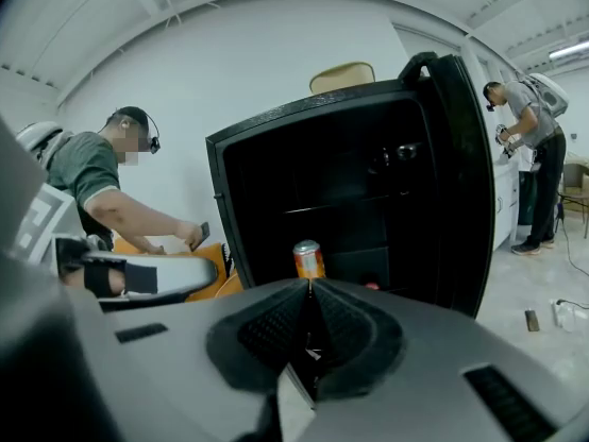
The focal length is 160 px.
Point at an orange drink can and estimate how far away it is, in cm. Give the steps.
Position in the image: (307, 258)
Edge pixels: (296, 262), (322, 257)
Size in pixels = √((322 - 296)² + (262 - 257)²) = 26 px
Physical size ≈ 5.8 cm
Depth = focal length · physical size / size in pixels = 160 · 5.8 / 26 = 35.7 cm
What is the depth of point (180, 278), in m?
0.10
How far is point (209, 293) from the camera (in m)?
0.68
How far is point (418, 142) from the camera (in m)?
0.20
